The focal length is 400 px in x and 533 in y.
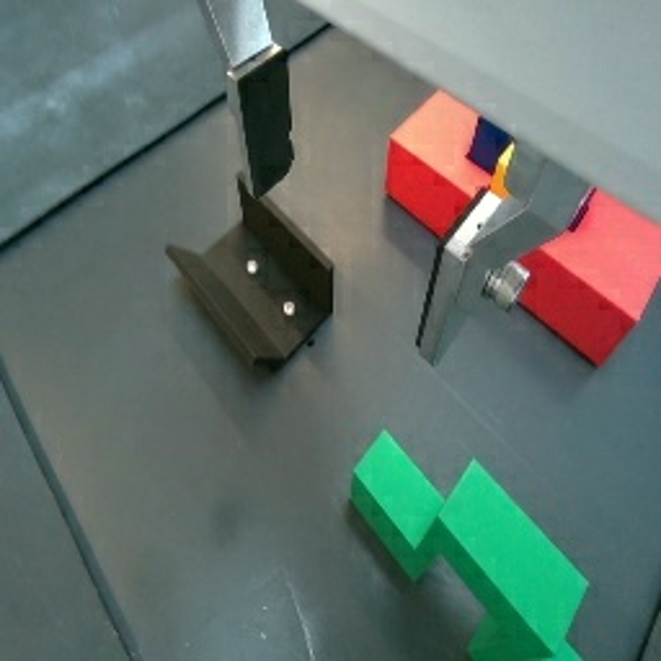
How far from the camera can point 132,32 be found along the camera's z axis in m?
0.437

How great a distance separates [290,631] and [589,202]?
1.137ft

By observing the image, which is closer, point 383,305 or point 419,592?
point 419,592

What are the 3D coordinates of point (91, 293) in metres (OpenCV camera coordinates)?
(-0.216, -0.026, 0.373)

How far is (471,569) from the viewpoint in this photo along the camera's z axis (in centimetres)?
18.8

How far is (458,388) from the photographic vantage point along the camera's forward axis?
328 millimetres

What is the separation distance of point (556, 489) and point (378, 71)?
423 millimetres

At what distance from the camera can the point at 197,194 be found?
42.6 centimetres

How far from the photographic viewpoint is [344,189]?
427 mm

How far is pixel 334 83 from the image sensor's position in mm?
511

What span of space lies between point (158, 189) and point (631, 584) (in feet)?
1.575

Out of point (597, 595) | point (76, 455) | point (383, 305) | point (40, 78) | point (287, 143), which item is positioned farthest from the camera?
point (40, 78)

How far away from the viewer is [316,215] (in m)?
0.412

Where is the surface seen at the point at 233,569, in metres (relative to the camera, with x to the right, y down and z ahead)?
(-0.061, 0.122, 0.272)

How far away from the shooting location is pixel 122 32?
0.432 m

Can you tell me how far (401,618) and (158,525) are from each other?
0.568 feet

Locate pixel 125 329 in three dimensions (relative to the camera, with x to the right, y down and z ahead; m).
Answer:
(-0.175, -0.001, 0.355)

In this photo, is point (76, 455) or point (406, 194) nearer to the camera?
point (76, 455)

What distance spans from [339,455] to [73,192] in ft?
1.150

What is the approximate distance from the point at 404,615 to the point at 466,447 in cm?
10.3

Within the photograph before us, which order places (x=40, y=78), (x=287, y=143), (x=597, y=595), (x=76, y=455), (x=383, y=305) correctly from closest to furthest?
(x=287, y=143) < (x=597, y=595) < (x=76, y=455) < (x=383, y=305) < (x=40, y=78)

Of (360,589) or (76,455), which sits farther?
(76,455)

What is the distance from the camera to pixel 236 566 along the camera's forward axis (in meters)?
0.272
